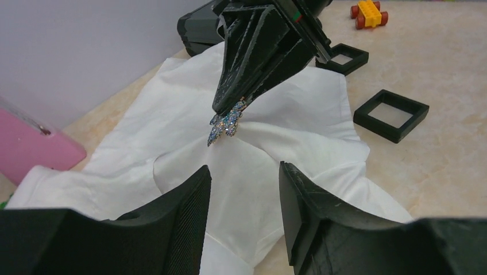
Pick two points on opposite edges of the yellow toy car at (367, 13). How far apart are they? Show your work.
Real size ≈ 8.1 cm
Opposite edges: (351, 15), (386, 11)
Size in the image = √((386 − 351)² + (15 − 11)²) = 35 px
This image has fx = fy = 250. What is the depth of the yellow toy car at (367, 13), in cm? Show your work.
Depth = focal length × real size / size in the image = 250 × 8.1 / 35 = 57.9 cm
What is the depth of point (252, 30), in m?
0.187
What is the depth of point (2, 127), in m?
0.367
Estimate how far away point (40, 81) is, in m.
0.498
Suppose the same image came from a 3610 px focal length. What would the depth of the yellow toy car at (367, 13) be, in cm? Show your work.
Depth = focal length × real size / size in the image = 3610 × 8.1 / 35 = 835.5 cm
